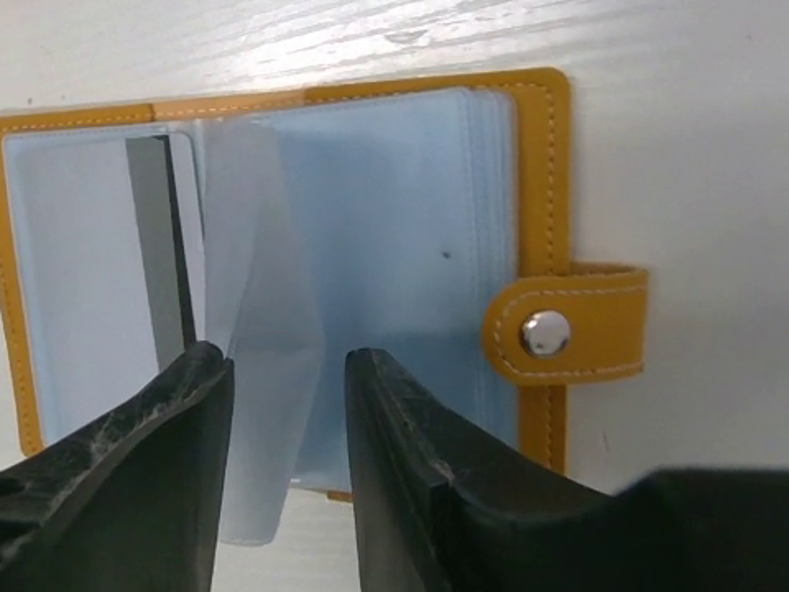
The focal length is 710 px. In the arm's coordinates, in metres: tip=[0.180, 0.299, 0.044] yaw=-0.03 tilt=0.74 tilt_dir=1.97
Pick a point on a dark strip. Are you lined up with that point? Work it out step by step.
Dark strip: pixel (152, 232)
Spot straight below the gripper: (316, 340)
Error right in the image ≈ -0.052 m
Error up in the image ≈ 0.020 m
Image right, in the arm's axes = (cos(yaw), sin(yaw)) = (cos(-0.03), sin(-0.03)) = (1.000, -0.030)
Image up, in the arm's axes = (-sin(yaw), cos(yaw)) = (0.030, 1.000)
Move = error right × image right + error up × image up = -0.052 × (1.000, -0.030) + 0.020 × (0.030, 1.000) = (-0.051, 0.022) m
Goal = tip + move = (0.180, 0.299) + (-0.051, 0.022) = (0.129, 0.321) m
Length of the move = √((-0.051)² + 0.022²) = 0.056 m
Lined up (within 0.02 m)? 0.056 ≥ 0.02, so no
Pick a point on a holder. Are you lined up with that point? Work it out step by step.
Holder: pixel (84, 265)
Spot straight below the gripper: (316, 340)
Error right in the image ≈ -0.075 m
Error up in the image ≈ 0.009 m
Image right, in the arm's axes = (cos(yaw), sin(yaw)) = (cos(-0.03), sin(-0.03)) = (1.000, -0.030)
Image up, in the arm's axes = (-sin(yaw), cos(yaw)) = (0.030, 1.000)
Move = error right × image right + error up × image up = -0.075 × (1.000, -0.030) + 0.009 × (0.030, 1.000) = (-0.075, 0.011) m
Goal = tip + move = (0.180, 0.299) + (-0.075, 0.011) = (0.105, 0.310) m
Length of the move = √((-0.075)² + 0.011²) = 0.076 m
Lined up (within 0.02 m)? 0.076 ≥ 0.02, so no
